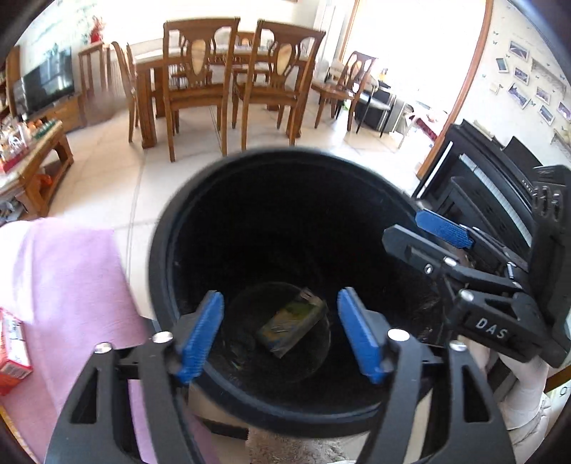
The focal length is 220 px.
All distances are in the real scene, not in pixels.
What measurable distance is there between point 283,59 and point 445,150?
1.273 m

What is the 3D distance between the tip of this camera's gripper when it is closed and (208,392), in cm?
7.1

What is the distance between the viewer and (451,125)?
94.9 centimetres

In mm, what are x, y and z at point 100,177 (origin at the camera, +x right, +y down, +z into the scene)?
(-1312, -443, 1159)

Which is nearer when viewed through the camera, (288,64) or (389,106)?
(288,64)

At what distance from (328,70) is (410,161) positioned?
166.7 centimetres

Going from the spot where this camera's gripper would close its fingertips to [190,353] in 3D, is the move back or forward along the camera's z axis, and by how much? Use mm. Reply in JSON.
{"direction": "back", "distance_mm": 65}

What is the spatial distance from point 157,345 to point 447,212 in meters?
1.554

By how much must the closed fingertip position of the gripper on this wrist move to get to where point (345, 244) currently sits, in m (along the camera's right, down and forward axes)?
(0.088, -0.027, 0.157)

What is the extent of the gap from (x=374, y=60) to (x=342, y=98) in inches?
23.68

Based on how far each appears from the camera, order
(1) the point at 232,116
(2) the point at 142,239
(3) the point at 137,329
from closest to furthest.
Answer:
(3) the point at 137,329
(2) the point at 142,239
(1) the point at 232,116

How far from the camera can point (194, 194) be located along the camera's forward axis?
173mm

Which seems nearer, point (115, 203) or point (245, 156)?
point (245, 156)

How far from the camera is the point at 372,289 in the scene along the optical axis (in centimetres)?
26.4

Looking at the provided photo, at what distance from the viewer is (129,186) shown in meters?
1.156

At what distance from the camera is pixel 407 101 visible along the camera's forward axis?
219.4cm

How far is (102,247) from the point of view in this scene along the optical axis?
129 millimetres

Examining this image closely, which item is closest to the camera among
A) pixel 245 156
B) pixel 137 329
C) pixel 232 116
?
pixel 137 329

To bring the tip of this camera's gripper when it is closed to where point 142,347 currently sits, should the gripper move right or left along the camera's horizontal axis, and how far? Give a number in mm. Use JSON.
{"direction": "left", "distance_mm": 49}

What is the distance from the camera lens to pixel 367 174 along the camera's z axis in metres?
0.247

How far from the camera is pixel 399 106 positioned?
2.201 meters

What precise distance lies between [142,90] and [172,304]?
5.616 feet

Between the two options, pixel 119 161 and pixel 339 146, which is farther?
pixel 339 146

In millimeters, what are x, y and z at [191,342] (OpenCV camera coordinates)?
(-32, 38, 69)

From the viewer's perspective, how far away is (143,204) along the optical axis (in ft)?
3.570

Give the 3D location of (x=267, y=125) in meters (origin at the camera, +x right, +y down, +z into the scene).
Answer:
(-0.124, -1.083, 1.902)

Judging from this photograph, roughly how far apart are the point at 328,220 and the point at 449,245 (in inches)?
6.22
